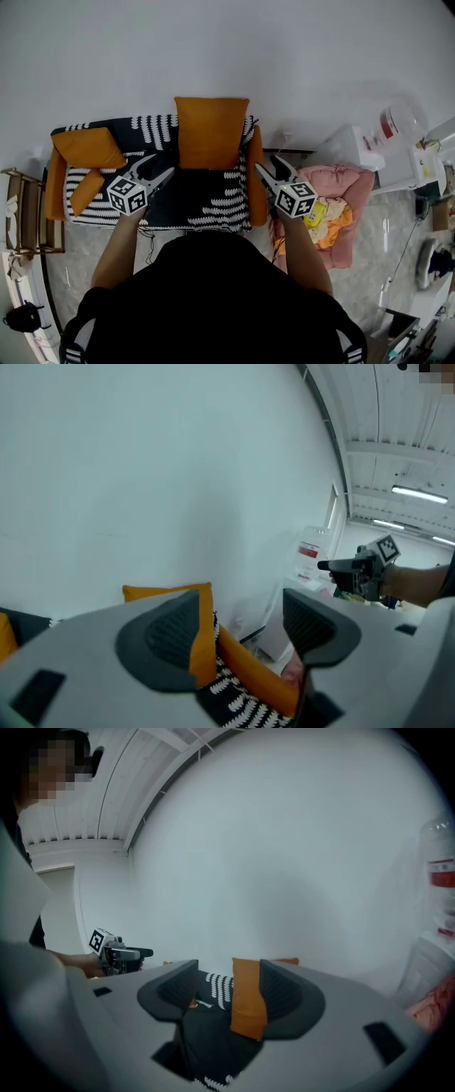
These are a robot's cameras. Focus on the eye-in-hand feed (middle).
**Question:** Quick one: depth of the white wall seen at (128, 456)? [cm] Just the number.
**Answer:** 34.0

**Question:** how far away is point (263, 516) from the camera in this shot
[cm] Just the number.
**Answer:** 84.7

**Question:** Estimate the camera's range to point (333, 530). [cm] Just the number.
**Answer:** 313.1

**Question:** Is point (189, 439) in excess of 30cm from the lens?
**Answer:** Yes.

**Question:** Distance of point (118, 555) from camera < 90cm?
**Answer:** Yes.

